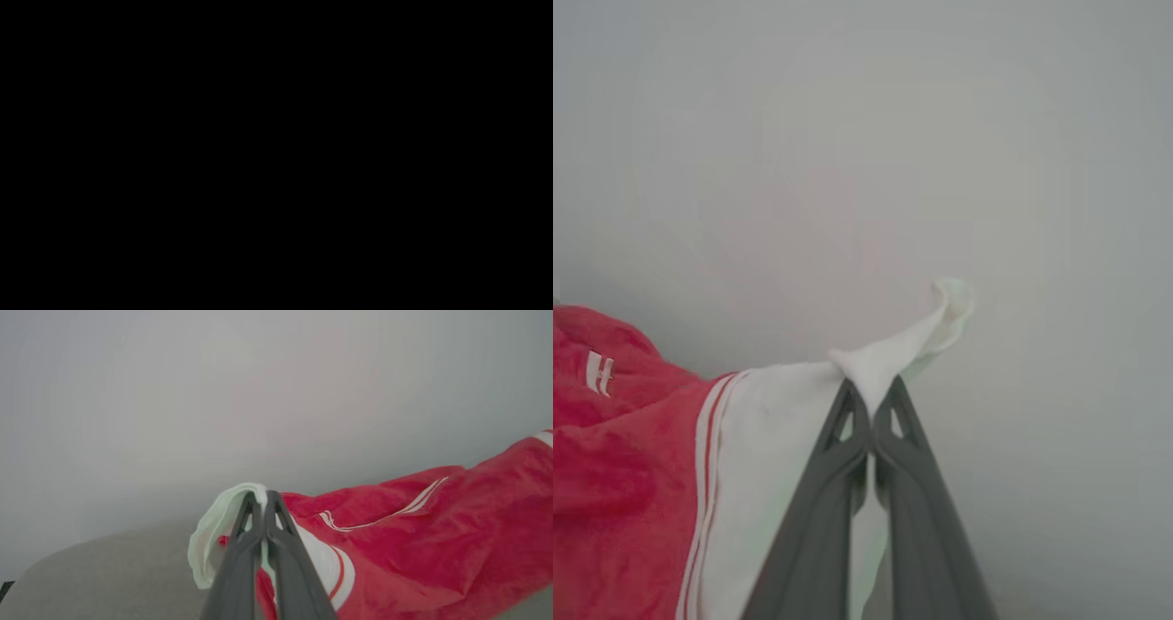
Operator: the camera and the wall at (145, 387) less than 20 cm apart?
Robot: no
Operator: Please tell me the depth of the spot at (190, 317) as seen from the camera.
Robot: The depth is 23.3 cm.
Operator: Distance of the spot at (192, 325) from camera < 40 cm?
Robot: yes
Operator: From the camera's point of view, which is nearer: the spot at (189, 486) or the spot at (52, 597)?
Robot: Going with the spot at (52, 597).
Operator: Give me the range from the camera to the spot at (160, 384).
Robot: I'd say 27.8 cm.
